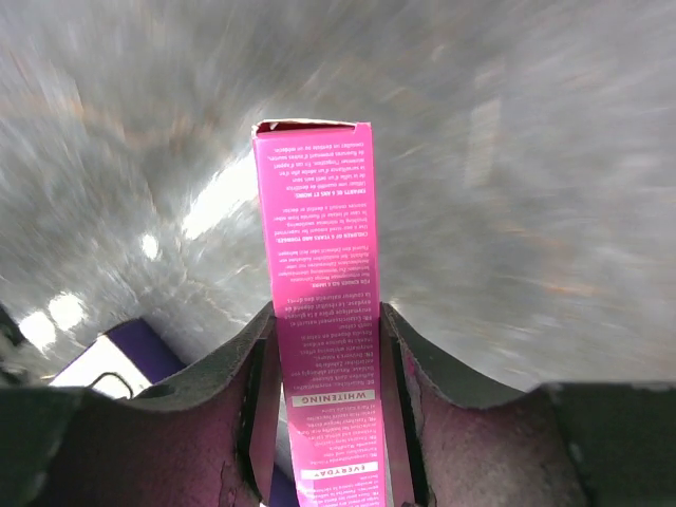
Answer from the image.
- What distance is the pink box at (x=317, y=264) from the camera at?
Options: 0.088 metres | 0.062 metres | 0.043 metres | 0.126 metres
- 0.126 metres
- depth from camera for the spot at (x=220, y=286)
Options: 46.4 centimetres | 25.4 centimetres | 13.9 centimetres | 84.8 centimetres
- 25.4 centimetres
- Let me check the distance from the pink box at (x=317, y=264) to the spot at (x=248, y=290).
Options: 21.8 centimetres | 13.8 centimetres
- 13.8 centimetres
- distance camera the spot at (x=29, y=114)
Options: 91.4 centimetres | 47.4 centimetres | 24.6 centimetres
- 24.6 centimetres
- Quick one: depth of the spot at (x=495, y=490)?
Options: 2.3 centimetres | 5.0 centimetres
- 5.0 centimetres
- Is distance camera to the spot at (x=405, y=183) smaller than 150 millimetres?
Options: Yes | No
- No
